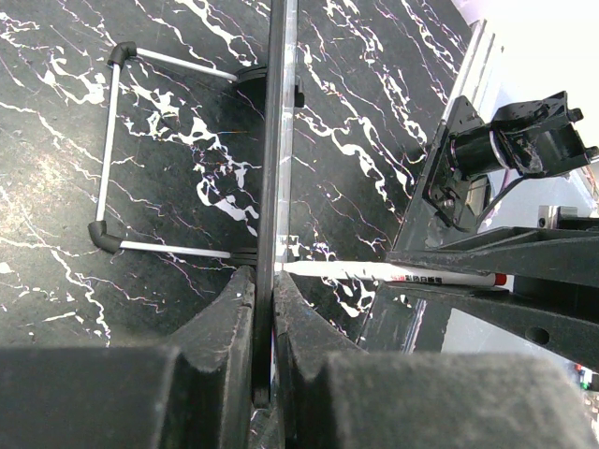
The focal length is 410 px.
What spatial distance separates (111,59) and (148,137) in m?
0.063

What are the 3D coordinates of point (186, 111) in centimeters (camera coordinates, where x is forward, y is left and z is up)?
(32.2, 9.2, 9.1)

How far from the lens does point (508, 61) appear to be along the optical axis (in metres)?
0.727

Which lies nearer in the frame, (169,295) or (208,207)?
(169,295)

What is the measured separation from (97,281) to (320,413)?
0.860 ft

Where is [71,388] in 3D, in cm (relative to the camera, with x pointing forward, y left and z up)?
(2.9, 1.8, -1.3)

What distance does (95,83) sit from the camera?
0.281m

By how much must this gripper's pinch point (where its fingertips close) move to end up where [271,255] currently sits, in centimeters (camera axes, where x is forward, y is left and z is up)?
(-1.9, -0.5, 0.9)

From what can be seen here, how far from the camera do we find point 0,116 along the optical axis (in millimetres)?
240

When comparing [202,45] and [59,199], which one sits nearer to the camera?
[59,199]

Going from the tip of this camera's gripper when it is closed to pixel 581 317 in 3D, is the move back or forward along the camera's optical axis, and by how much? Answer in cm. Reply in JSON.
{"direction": "forward", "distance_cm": 3.5}

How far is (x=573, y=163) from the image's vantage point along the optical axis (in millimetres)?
439

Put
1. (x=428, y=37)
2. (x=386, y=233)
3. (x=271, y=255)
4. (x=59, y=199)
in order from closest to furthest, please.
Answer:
1. (x=271, y=255)
2. (x=59, y=199)
3. (x=386, y=233)
4. (x=428, y=37)

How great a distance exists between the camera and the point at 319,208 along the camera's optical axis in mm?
397

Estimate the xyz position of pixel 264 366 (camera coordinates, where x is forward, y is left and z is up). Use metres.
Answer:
(0.113, 0.010, -0.040)

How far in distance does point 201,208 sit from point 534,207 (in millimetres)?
600

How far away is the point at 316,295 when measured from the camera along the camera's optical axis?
14.85 inches

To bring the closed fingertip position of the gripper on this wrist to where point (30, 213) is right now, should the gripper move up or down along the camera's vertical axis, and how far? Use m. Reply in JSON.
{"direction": "up", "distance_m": 0.026}

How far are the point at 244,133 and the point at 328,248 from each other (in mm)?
134

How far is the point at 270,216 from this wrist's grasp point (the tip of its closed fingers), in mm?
28

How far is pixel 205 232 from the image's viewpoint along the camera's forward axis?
1.034ft

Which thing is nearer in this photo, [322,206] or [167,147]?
[167,147]

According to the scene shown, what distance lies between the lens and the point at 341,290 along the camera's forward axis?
1.303 ft

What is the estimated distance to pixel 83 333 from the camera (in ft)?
0.820

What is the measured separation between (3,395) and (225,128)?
331 millimetres

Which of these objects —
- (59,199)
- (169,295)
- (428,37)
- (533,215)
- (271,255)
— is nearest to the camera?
(271,255)
